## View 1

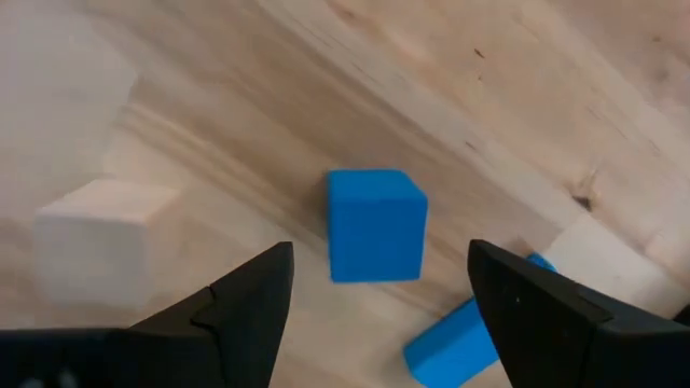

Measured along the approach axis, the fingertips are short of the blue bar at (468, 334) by 2.4 cm.
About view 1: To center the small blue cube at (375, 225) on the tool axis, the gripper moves 0.3 cm left and 0.9 cm up.
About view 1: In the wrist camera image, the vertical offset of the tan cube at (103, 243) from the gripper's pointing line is 0.8 cm up.
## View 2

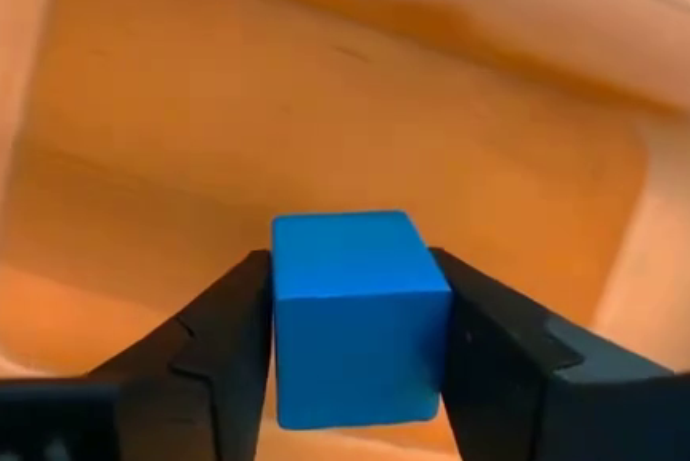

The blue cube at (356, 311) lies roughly 2.5 cm from the fingertips.
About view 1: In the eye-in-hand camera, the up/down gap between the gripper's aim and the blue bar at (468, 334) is 5.3 cm down.
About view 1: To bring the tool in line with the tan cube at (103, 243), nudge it left.
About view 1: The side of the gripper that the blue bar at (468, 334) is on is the right.
